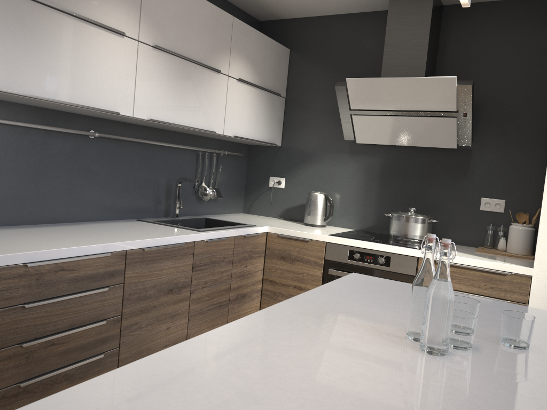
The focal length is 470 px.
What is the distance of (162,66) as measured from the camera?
8.72ft

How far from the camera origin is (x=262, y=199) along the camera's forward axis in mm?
4046

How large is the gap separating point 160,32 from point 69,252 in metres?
1.35

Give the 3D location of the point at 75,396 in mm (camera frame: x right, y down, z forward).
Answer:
(-315, 304, 753)

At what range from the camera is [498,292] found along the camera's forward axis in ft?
8.58

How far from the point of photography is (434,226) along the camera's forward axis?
132 inches

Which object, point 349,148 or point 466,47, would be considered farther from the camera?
point 349,148

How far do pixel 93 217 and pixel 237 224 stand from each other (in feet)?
3.19

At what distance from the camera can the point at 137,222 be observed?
2.90 meters

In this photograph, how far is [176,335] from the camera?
8.49 ft

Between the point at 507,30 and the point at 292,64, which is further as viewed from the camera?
the point at 292,64

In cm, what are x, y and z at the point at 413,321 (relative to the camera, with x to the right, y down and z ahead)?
(35, 29, 117)

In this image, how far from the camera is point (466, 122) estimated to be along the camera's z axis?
305 cm

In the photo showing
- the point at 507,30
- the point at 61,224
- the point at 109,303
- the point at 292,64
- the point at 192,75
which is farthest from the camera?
the point at 292,64

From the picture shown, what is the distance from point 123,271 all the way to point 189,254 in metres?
0.48

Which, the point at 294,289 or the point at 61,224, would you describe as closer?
the point at 61,224

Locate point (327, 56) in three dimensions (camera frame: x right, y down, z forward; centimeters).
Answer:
(42, -117, 374)

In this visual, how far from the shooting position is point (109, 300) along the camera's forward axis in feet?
7.04

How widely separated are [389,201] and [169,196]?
63.1 inches

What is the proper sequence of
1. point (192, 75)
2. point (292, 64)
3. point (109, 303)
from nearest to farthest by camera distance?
point (109, 303) < point (192, 75) < point (292, 64)

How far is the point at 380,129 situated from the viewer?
3.38 meters

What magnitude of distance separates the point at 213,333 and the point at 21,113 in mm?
1790

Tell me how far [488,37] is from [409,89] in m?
0.67
